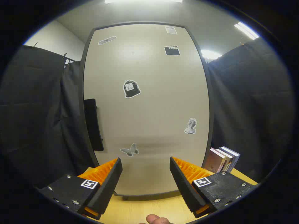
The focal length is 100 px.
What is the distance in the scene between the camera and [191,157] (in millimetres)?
261

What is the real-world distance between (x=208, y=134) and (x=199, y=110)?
3.52 inches

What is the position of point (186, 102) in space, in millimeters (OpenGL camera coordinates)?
(96, 27, -252)

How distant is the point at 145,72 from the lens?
0.237 metres

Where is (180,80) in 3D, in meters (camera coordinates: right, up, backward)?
(0.079, 0.096, -0.246)

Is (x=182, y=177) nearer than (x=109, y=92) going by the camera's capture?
Yes

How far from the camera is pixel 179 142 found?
0.256 meters

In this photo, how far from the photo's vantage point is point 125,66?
0.230 m

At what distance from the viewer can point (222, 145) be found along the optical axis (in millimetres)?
685

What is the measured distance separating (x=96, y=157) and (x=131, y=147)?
11.1 cm

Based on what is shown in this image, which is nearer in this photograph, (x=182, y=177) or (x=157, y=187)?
(x=182, y=177)

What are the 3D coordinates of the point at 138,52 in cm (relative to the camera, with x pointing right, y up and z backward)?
(-2.8, 18.3, -23.0)

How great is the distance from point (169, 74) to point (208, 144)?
0.859 feet

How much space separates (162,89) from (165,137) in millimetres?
139

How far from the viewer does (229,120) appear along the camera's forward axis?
66.4cm

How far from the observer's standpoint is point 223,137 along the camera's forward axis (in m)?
0.692

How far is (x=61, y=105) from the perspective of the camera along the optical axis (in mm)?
771

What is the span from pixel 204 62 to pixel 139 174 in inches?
17.14

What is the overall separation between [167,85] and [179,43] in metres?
0.172

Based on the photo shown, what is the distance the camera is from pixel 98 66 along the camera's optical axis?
0.222 meters
